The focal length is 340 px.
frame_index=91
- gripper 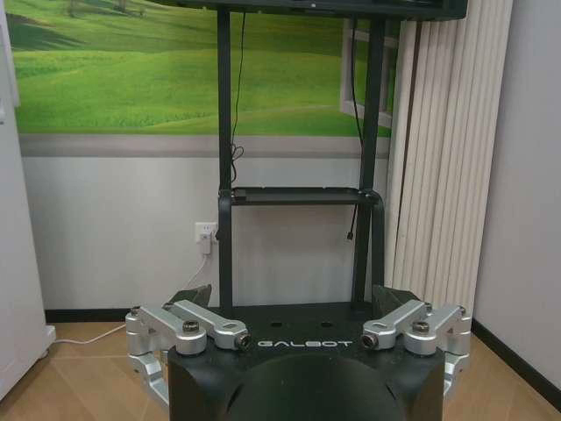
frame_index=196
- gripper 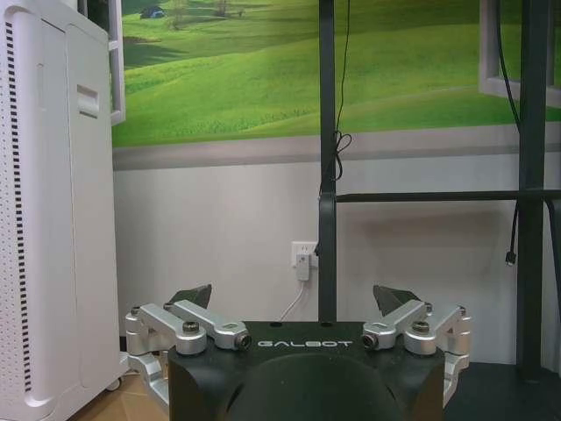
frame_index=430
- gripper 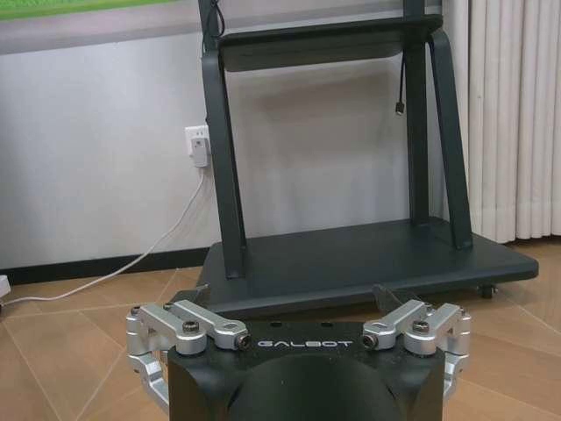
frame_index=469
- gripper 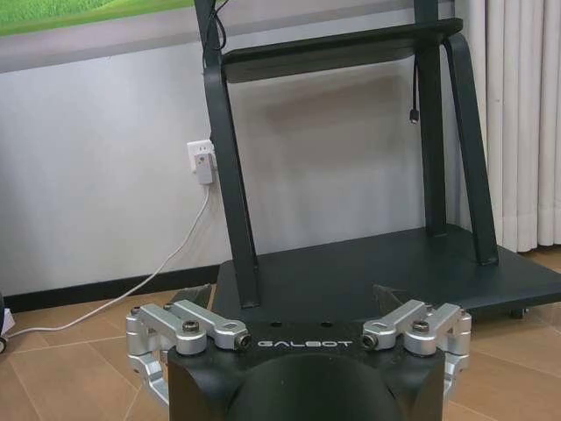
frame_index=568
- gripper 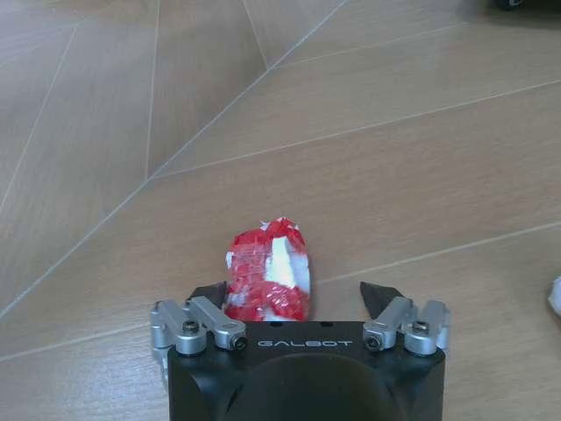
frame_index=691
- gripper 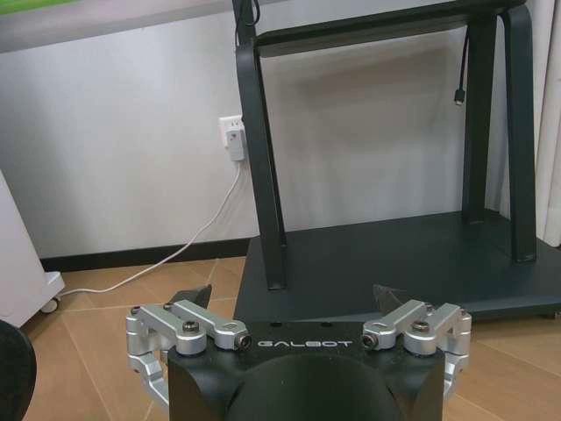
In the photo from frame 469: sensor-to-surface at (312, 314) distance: 0.67 m
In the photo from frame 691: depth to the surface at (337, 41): 0.72 m
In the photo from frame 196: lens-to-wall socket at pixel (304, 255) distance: 1.10 m
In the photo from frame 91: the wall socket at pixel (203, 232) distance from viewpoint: 1.38 m
